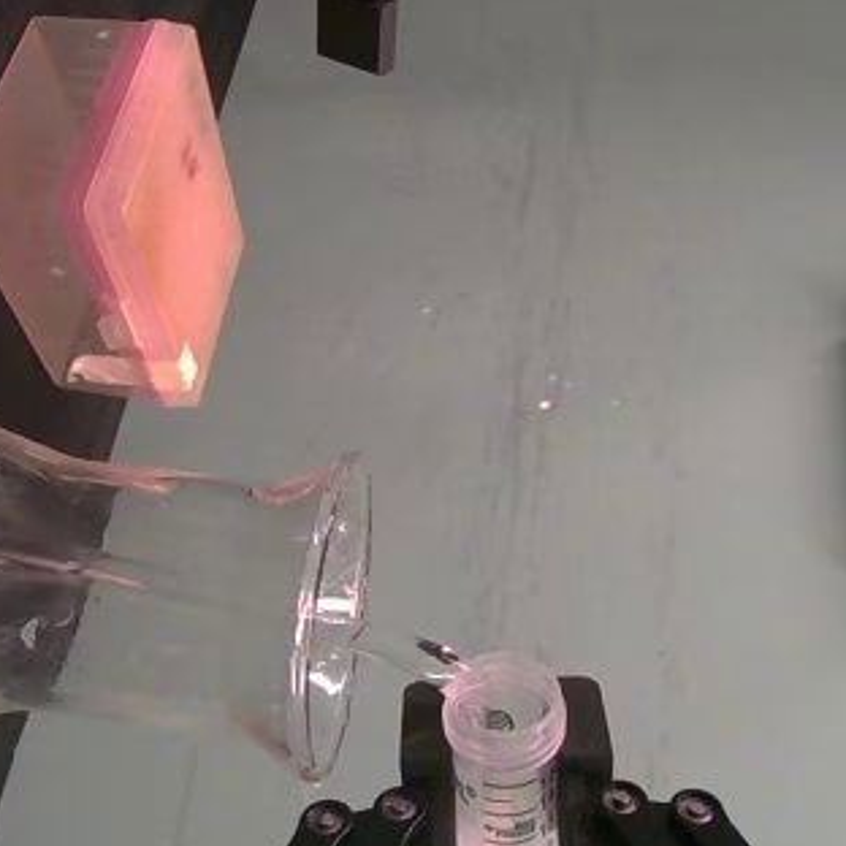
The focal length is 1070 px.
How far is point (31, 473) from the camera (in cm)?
14.8
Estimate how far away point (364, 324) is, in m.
0.903
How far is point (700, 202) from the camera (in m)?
0.970
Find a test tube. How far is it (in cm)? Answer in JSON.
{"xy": [502, 714], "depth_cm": 14.6}
